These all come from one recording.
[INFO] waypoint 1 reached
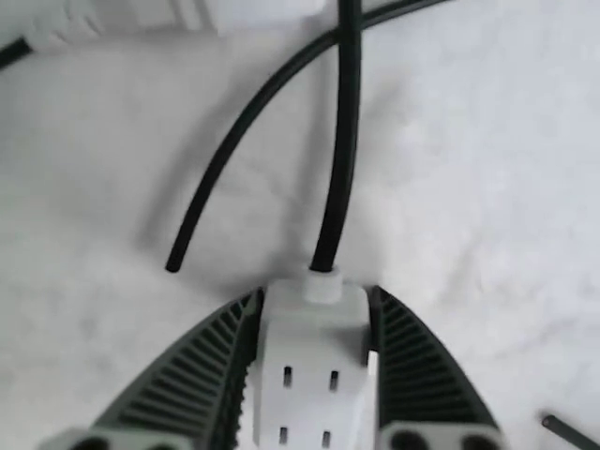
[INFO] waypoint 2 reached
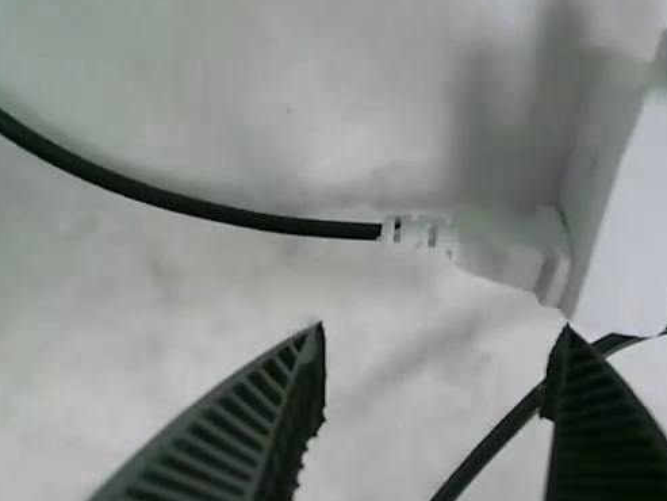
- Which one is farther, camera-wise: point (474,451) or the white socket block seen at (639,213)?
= point (474,451)
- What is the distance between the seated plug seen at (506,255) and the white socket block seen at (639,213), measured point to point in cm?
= 2.4
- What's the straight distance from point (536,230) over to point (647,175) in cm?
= 2.4
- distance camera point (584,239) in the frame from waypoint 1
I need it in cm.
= 13.1
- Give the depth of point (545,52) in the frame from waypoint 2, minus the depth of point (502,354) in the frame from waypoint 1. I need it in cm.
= -3.7
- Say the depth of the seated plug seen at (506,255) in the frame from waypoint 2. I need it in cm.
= 11.4
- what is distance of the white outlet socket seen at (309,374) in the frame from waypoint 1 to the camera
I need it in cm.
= 10.9
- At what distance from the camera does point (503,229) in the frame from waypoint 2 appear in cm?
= 11.7
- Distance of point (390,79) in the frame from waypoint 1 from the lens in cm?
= 11.6
